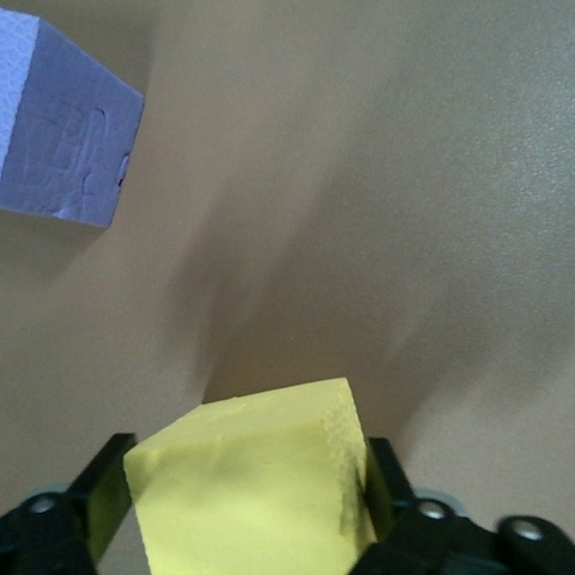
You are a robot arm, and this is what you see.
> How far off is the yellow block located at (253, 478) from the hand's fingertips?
About 4.2 centimetres
